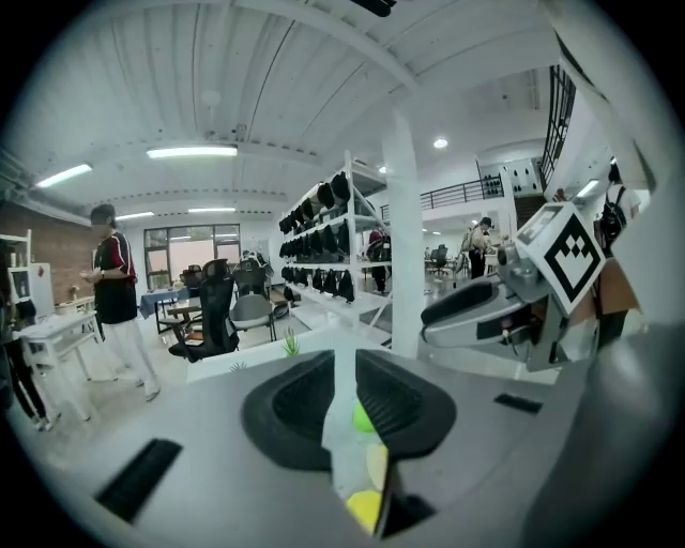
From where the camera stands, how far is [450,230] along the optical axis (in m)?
5.749

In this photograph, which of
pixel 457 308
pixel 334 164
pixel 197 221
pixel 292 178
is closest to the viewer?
pixel 457 308

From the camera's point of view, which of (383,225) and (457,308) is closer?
(457,308)

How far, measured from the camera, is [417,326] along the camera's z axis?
4.781 ft

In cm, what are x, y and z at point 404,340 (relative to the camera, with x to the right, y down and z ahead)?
(60.4, 68.5, 147.6)

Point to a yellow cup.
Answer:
(368, 510)

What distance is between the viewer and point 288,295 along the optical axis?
2677mm

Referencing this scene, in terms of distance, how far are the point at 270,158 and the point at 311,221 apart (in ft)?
4.008

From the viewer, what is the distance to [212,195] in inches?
115.22

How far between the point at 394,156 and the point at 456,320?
170.8 centimetres

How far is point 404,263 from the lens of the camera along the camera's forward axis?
1.411 meters

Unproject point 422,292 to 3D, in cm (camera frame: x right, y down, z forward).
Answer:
(75.3, 19.7, 144.0)

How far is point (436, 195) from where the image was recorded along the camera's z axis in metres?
5.864

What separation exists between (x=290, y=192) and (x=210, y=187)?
1963 millimetres

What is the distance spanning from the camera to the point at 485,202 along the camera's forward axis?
461.2cm

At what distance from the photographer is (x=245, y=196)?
339.1 centimetres

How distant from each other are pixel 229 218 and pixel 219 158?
2.765 m

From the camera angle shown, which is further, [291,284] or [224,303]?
[291,284]
